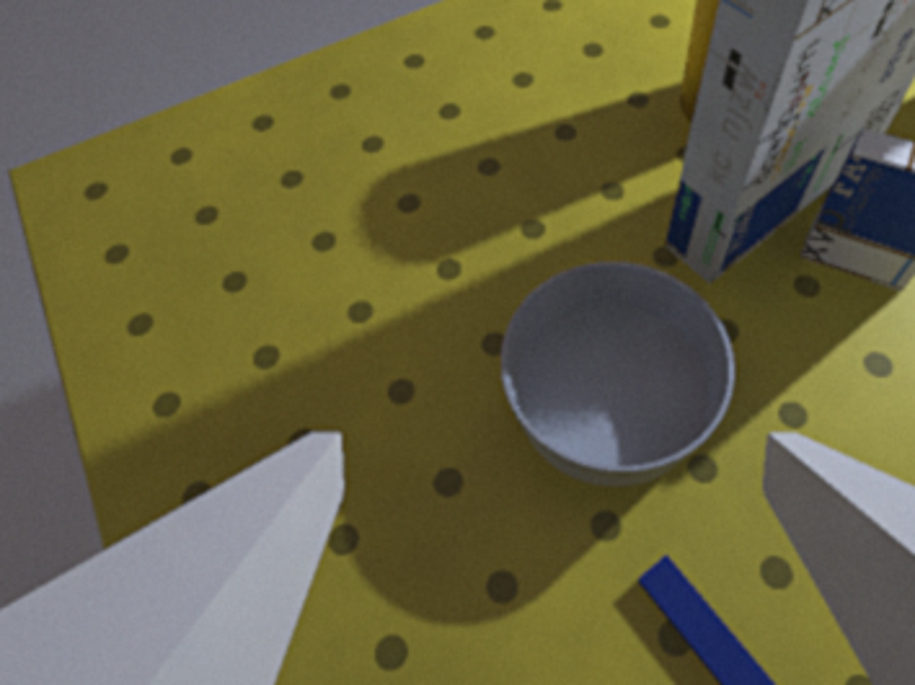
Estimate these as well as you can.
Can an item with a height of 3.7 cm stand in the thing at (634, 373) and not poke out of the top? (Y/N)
N.
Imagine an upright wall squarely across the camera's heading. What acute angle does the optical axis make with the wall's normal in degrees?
62
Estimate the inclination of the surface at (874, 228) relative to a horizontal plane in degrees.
90
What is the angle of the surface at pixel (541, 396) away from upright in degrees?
90
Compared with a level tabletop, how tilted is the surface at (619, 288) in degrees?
82
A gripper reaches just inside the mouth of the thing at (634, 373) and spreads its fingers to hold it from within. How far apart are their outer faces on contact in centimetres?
6.9
